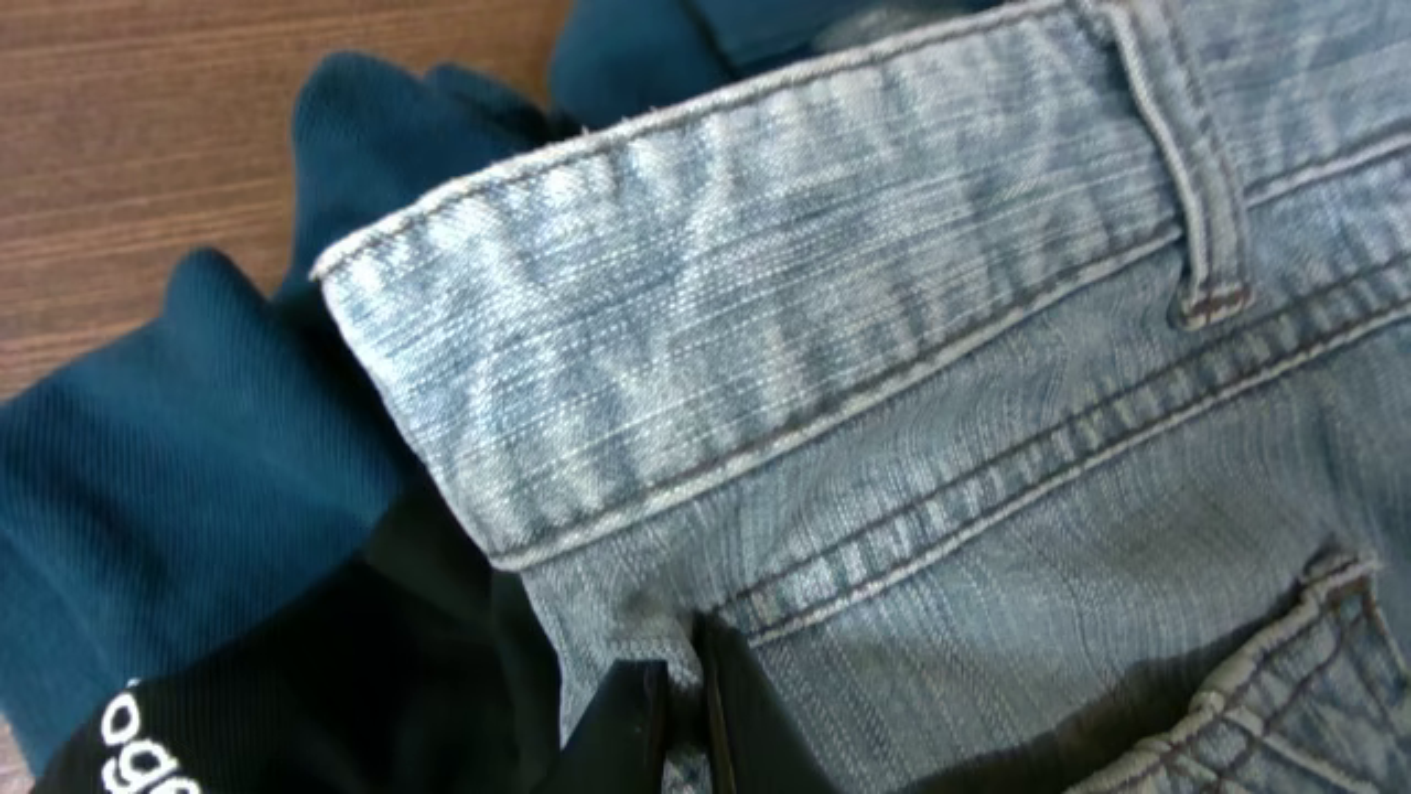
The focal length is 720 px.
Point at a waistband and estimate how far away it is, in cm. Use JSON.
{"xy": [658, 296], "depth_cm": 11.8}
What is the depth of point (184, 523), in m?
0.127
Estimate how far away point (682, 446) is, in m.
0.118
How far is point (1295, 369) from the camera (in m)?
0.169
